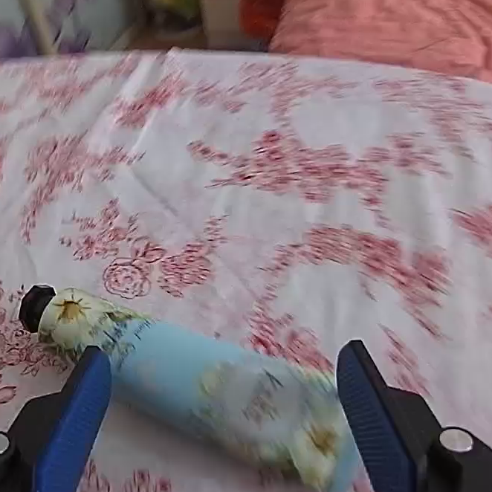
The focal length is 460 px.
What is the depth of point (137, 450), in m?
0.130
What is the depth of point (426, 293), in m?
0.156
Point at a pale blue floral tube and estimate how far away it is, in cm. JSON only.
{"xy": [219, 386], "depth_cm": 11.9}
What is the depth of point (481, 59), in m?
0.760
